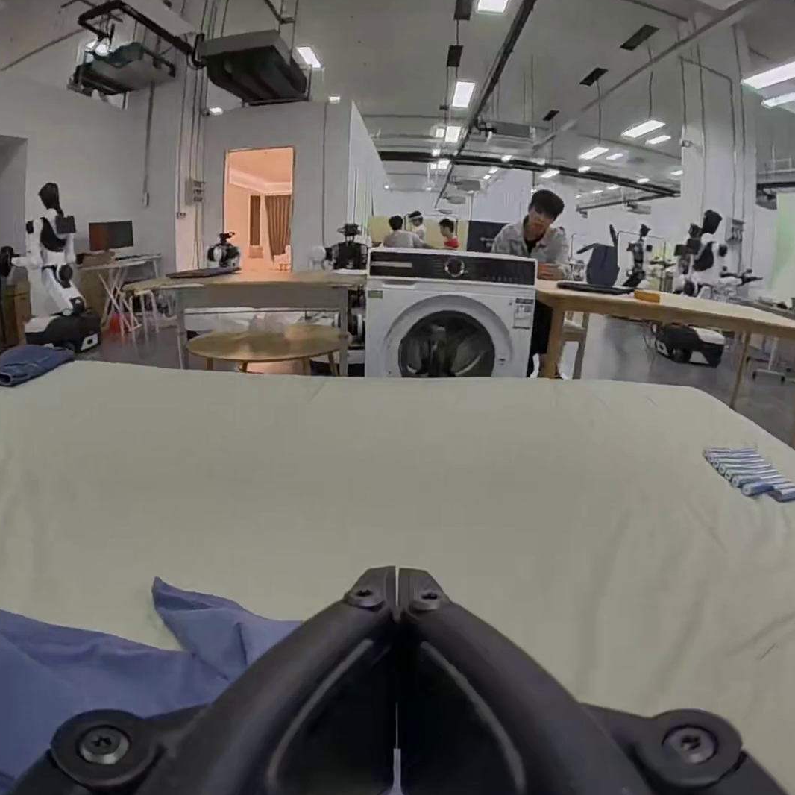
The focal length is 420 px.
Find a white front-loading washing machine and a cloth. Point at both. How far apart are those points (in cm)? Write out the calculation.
White front-loading washing machine: at (442, 312), depth ≈ 142.6 cm
Cloth: at (19, 368), depth ≈ 77.6 cm
Offset in the image plane ≈ 110.6 cm
Depth offset = 142.6 - 77.6 = 65.0 cm
Total distance = √(offset in the image plane² + depth offset²) = √(110.6² + 65.0²) = 128.3 cm
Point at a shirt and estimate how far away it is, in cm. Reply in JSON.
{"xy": [552, 248], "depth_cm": 228.8}
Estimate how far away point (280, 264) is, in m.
6.226
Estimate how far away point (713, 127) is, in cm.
434.7
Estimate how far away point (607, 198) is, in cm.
681.6
